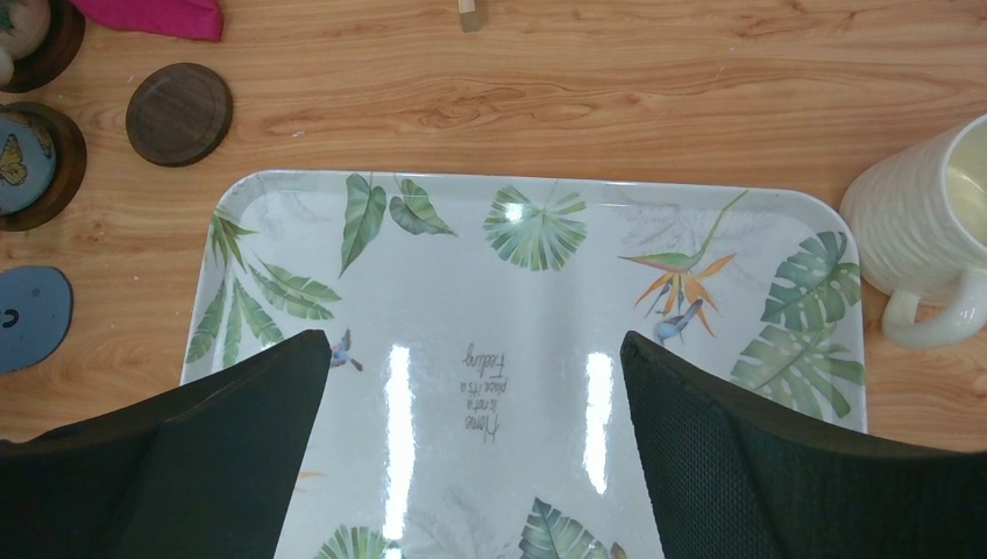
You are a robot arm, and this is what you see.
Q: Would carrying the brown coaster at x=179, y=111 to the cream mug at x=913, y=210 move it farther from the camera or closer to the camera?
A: closer
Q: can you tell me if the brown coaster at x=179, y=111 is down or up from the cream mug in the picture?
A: up
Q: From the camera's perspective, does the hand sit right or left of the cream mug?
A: left
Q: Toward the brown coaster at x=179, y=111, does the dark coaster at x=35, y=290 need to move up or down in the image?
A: up
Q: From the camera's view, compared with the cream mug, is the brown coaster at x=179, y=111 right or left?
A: left
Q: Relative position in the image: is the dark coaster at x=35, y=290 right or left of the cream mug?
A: left
